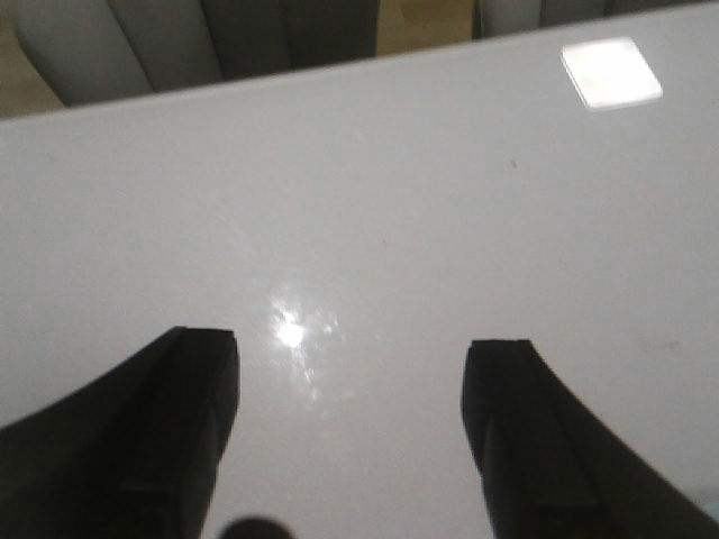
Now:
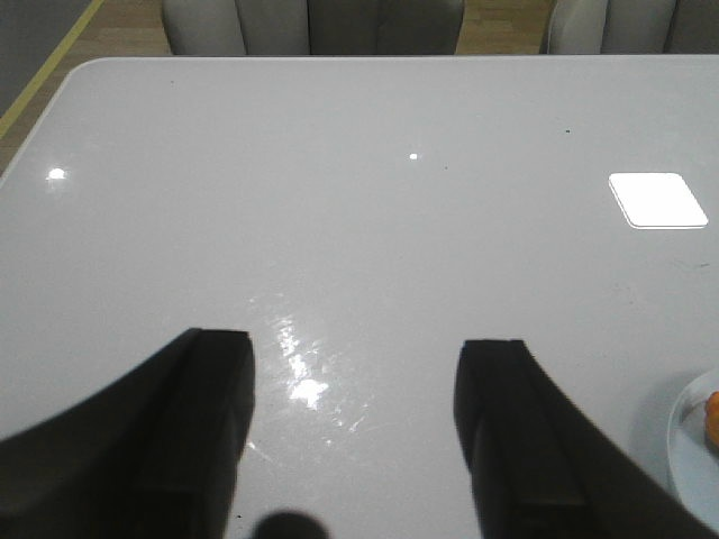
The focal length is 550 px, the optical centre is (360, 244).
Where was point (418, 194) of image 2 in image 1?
[357, 288]
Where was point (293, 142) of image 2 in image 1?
[207, 231]
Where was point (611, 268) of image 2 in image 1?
[575, 363]
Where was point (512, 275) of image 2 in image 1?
hidden
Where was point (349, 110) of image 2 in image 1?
[267, 171]
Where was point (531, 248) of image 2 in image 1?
hidden
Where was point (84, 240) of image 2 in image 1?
out of view
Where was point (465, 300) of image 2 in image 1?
[422, 436]
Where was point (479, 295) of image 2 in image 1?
[436, 428]
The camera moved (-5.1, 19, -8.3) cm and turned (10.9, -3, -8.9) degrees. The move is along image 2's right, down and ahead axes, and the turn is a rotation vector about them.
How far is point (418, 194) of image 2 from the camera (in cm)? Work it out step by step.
In image 1: (357, 288)
Lens distortion: small
Corrected for the turn = (357, 288) rotated by (-10.9, 3, 8.9) degrees = (371, 397)
Shift in y = 397 - 194 = 203 px
Pixels from centre = 397 - 244 = 153 px
Depth = (focal length · move down - pixels from centre · move ahead) / shift = (550 · 19 - 153 · (-8.3)) / 203 = (10450 - (-1269.9)) / 203 = 11719.9 / 203 = 57.7 cm
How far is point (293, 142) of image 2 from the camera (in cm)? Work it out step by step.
In image 1: (207, 231)
Lens distortion: small
Corrected for the turn = (207, 231) rotated by (-10.9, 3, 8.9) degrees = (232, 314)
Shift in y = 314 - 142 = 172 px
Pixels from centre = 314 - 244 = 70 px
Depth = (focal length · move down - pixels from centre · move ahead) / shift = (550 · 19 - 70 · (-8.3)) / 172 = (10450 - (-581)) / 172 = 11031 / 172 = 64.1 cm
